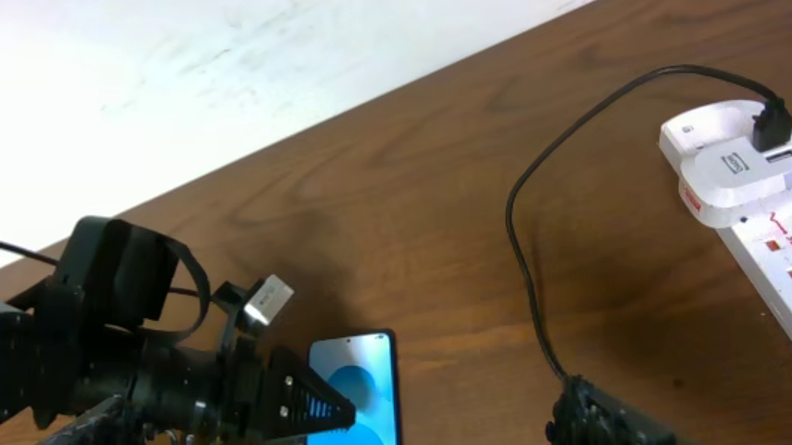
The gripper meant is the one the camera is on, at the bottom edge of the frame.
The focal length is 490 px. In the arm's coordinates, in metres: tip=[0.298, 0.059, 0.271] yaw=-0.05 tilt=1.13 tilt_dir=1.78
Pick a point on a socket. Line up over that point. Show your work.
Socket: at (783, 247)
Spot straight below the gripper: below the image
Gap right in the image ≈ 0.181 m
Gap up in the image ≈ 0.155 m
Image right, in the arm's axes = (cos(yaw), sin(yaw)) = (cos(-0.05), sin(-0.05)) = (0.999, -0.050)
Image up, in the arm's axes = (-sin(yaw), cos(yaw)) = (0.050, 0.999)
Move = gap right × image right + gap up × image up = 0.181 × (0.999, -0.050) + 0.155 × (0.050, 0.999) = (0.189, 0.146) m
Target = tip + move = (0.298, 0.059) + (0.189, 0.146) = (0.487, 0.205) m
Length of the move = √(0.189² + 0.146²) = 0.239 m
Lined up already (within 0.02 m)? 0.239 ≥ 0.02, so no
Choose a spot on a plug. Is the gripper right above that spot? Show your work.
Plug: at (777, 129)
Spot straight below the gripper: below the image
Gap right in the image ≈ 0.192 m
Gap up in the image ≈ 0.205 m
Image right, in the arm's axes = (cos(yaw), sin(yaw)) = (cos(-0.05), sin(-0.05)) = (0.999, -0.050)
Image up, in the arm's axes = (-sin(yaw), cos(yaw)) = (0.050, 0.999)
Move = gap right × image right + gap up × image up = 0.192 × (0.999, -0.050) + 0.205 × (0.050, 0.999) = (0.202, 0.195) m
Target = tip + move = (0.298, 0.059) + (0.202, 0.195) = (0.500, 0.254) m
Length of the move = √(0.202² + 0.195²) = 0.281 m
Lined up (within 0.02 m)? 0.281 ≥ 0.02, so no
